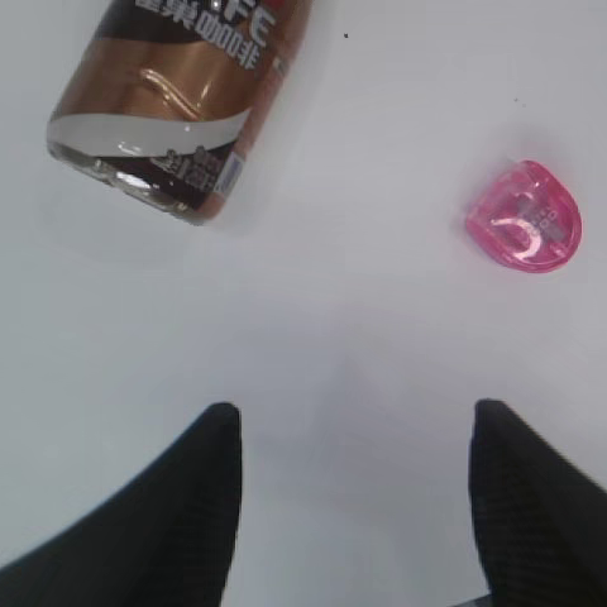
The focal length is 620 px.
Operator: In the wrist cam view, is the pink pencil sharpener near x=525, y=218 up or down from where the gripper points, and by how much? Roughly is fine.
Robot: up 1 cm
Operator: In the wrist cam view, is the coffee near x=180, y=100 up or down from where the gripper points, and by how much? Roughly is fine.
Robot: up 6 cm
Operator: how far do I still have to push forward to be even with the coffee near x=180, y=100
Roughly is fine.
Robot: 8 cm
